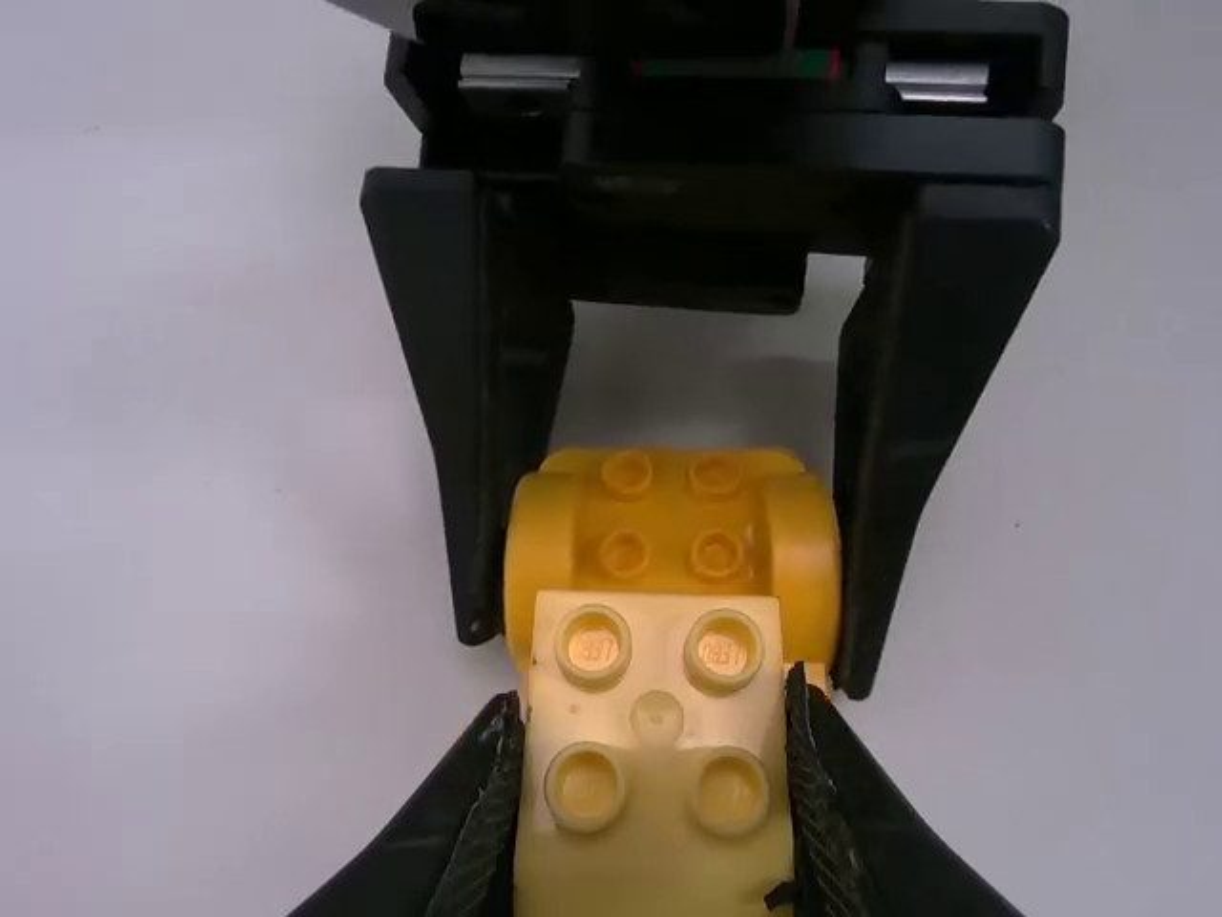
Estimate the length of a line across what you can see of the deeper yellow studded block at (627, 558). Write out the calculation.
Physical size ≈ 4.9 cm
Edge pixels: (506, 560), (838, 556)
Size in the image = √((838 − 506)² + (560 − 556)²) = 332 px
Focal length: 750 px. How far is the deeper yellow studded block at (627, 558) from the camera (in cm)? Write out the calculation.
Depth = focal length × physical size ÷ size in the image = 750 × 4.9 ÷ 332 = 11.1 cm
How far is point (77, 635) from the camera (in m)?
0.150
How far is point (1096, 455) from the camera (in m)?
0.165
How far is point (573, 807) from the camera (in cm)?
8.6
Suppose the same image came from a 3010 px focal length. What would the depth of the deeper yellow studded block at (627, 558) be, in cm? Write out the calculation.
Depth = focal length × physical size ÷ size in the image = 3010 × 4.9 ÷ 332 = 44.4 cm
